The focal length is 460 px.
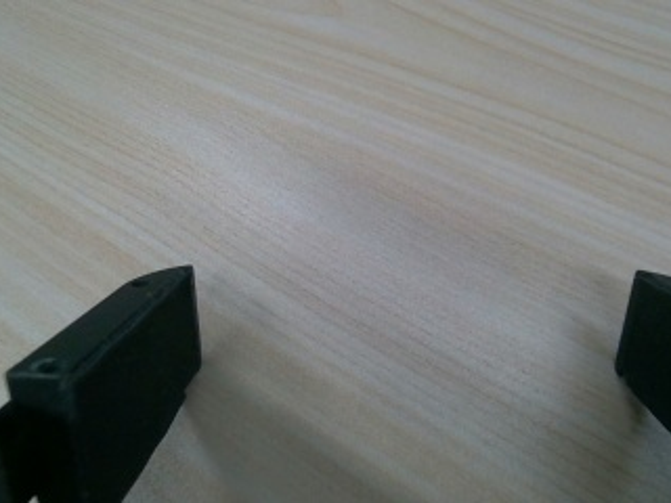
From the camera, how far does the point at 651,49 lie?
0.139m

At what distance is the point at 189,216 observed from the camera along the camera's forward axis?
0.120m

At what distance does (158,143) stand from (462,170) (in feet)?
0.279

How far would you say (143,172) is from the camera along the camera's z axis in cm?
12.7

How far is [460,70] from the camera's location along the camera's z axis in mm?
140

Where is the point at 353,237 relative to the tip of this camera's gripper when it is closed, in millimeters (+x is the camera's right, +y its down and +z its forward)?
(-11, -10, 3)

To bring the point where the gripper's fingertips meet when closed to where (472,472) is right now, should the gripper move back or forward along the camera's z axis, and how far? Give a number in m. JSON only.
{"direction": "back", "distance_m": 0.023}

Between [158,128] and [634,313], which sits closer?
[634,313]

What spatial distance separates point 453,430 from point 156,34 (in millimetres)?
149

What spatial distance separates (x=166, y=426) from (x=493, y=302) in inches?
2.86

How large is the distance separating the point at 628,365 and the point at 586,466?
0.88 inches

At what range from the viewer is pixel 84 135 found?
134 millimetres

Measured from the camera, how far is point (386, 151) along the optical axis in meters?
0.126

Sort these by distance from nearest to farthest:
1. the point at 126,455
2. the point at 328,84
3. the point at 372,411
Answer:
1. the point at 126,455
2. the point at 372,411
3. the point at 328,84

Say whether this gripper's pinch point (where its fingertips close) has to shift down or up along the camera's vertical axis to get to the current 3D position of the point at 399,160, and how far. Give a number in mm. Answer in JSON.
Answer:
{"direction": "up", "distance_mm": 32}

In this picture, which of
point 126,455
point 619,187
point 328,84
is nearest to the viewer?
point 126,455

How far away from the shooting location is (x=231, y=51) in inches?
5.79

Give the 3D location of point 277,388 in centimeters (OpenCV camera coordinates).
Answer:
(-1.2, 3.0, 9.9)

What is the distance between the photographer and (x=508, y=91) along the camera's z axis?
0.443ft

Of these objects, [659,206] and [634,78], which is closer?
[659,206]

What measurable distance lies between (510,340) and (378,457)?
3.9cm

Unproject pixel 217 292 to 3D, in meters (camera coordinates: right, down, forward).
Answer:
(-0.028, 0.010, 0.110)

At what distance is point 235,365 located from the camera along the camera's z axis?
0.102 meters

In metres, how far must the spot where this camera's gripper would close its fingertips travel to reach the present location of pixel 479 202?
0.030

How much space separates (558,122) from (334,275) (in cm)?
8.0

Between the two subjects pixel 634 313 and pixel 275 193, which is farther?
pixel 275 193

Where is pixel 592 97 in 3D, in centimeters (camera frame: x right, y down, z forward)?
(7.7, -4.6, 13.2)
